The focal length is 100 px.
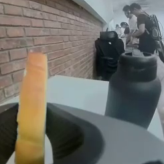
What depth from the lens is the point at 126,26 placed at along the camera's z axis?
324.4cm

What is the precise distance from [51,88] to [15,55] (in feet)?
0.88

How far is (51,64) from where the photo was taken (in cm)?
68.4

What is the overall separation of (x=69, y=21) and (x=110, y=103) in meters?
0.88

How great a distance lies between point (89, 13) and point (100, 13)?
389 millimetres

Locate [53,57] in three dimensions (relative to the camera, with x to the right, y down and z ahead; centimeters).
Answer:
(-20.0, -17.5, 69.6)

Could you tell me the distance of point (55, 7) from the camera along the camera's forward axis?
640 millimetres

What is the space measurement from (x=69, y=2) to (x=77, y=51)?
535 millimetres

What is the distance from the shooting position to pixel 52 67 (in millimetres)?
704

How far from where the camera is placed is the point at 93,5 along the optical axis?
1.22 meters

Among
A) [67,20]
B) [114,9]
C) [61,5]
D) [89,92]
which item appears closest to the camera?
[89,92]

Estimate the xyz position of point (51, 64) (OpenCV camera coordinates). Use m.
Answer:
(-0.207, -0.124, 0.689)

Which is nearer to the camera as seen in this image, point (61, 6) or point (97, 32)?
point (61, 6)

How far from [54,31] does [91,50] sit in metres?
1.08

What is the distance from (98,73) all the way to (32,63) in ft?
5.89

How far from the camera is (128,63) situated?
0.23 m

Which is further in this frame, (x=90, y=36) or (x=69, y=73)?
(x=90, y=36)

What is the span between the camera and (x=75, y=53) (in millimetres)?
1076

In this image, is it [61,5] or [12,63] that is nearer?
[12,63]

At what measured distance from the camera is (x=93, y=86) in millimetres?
593

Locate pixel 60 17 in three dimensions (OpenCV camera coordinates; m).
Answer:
(-0.148, -0.521, 0.711)

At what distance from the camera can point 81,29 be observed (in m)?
1.19

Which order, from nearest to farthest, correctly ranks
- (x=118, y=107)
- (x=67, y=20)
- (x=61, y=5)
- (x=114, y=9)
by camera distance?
(x=118, y=107) < (x=61, y=5) < (x=67, y=20) < (x=114, y=9)
